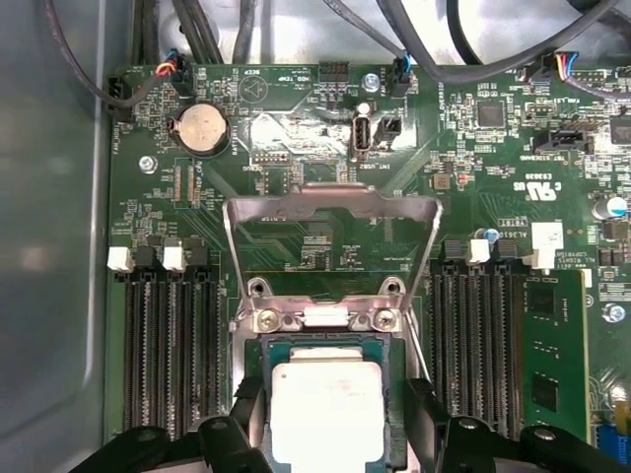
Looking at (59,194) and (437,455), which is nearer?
(437,455)

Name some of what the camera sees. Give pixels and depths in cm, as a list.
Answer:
- round coin battery [202,129]: 15.9 cm
- cpu cover [330,197]: 16.2 cm

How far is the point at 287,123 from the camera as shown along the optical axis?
0.166 meters

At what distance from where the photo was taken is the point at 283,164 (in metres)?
0.164

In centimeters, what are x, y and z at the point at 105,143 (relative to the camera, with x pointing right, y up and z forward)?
(-8.7, 4.1, 16.2)

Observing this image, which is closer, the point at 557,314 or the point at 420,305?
the point at 557,314

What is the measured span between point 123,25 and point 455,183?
164mm

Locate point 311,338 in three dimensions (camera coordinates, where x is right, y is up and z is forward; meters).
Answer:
(-0.001, -0.039, 0.154)

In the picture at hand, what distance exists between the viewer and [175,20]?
0.602ft

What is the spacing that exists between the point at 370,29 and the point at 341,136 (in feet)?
0.154

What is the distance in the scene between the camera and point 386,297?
0.522ft

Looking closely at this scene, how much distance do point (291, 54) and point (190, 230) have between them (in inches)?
3.71

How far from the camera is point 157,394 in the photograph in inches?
6.13

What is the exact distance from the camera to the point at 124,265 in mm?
144

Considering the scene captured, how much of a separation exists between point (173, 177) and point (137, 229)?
26mm

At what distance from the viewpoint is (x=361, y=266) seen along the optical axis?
16.2 centimetres

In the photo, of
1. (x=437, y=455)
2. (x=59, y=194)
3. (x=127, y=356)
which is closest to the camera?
(x=437, y=455)

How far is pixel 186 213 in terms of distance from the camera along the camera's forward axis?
0.163 meters
